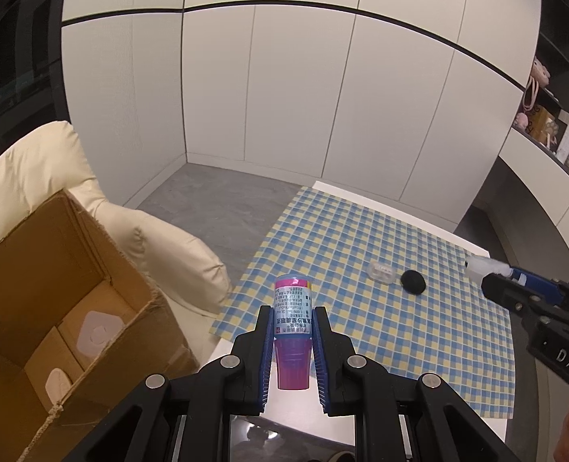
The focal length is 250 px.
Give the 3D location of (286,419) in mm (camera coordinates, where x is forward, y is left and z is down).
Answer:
(244, -1, 236)

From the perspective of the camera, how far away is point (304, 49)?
3.072 feet

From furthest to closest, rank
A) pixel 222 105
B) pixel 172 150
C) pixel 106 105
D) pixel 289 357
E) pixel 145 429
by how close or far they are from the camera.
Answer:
pixel 172 150
pixel 222 105
pixel 106 105
pixel 289 357
pixel 145 429

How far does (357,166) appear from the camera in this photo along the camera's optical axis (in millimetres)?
1274

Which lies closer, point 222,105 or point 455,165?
point 455,165

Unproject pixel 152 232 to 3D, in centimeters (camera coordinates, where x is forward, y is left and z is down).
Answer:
(35.6, 21.2, -0.2)

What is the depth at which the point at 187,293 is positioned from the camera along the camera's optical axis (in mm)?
375

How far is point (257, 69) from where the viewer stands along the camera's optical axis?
105.9 centimetres

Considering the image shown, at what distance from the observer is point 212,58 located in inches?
41.55

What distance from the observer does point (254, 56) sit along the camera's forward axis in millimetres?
1012

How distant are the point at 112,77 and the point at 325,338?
3.965 feet

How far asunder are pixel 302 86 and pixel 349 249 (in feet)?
3.15

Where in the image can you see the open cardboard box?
[50, 302]

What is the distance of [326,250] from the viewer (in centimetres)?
46.5

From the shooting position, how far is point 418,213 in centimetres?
133.0

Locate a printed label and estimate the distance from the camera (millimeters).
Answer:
(292, 314), 111 millimeters

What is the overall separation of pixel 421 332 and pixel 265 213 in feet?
3.22

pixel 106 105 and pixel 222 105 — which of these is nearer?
pixel 106 105

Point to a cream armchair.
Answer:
(30,173)

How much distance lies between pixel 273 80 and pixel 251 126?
0.968 ft
